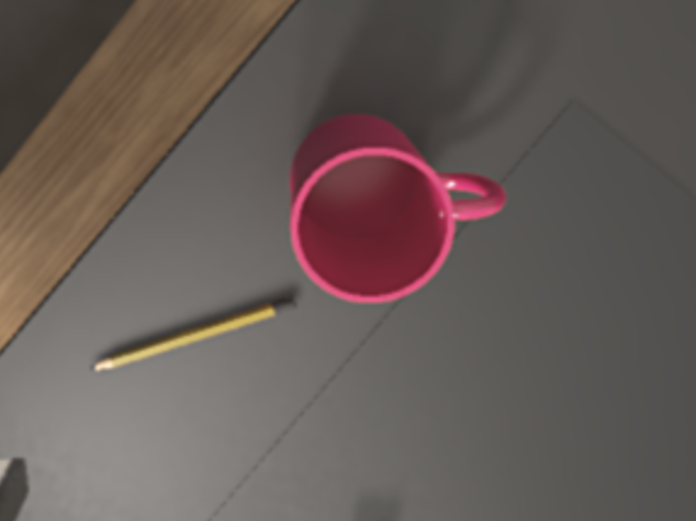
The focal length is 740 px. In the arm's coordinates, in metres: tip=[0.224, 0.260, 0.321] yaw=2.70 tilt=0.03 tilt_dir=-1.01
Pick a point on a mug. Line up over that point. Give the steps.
Mug: pixel (375, 210)
Going straight down, the gripper lands at: (307, 97)
Gap right in the image ≈ 0.044 m
Gap up in the image ≈ -0.070 m
Image right, in the arm's axes = (cos(yaw), sin(yaw)) = (cos(2.70), sin(2.70)) = (-0.904, 0.427)
Image up, in the arm's axes = (-sin(yaw), cos(yaw)) = (-0.427, -0.904)
Move = gap right × image right + gap up × image up = 0.044 × (-0.904, 0.427) + (-0.070) × (-0.427, -0.904) = (-0.010, 0.082) m
Target = tip + move = (0.224, 0.260) + (-0.010, 0.082) = (0.214, 0.342) m
Distance to move = √((-0.010)² + 0.082²) = 0.083 m
Lined up already (within 0.02 m)? 0.083 ≥ 0.02, so no
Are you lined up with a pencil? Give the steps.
Pencil: pixel (198, 332)
Going straight down, the gripper lands at: (307, 97)
Gap right in the image ≈ -0.069 m
Gap up in the image ≈ -0.154 m
Image right, in the arm's axes = (cos(yaw), sin(yaw)) = (cos(2.70), sin(2.70)) = (-0.904, 0.427)
Image up, in the arm's axes = (-sin(yaw), cos(yaw)) = (-0.427, -0.904)
Move = gap right × image right + gap up × image up = -0.069 × (-0.904, 0.427) + (-0.154) × (-0.427, -0.904) = (0.128, 0.110) m
Target = tip + move = (0.224, 0.260) + (0.128, 0.110) = (0.352, 0.370) m
Distance to move = √(0.128² + 0.110²) = 0.169 m
Lined up (within 0.02 m)? 0.169 ≥ 0.02, so no
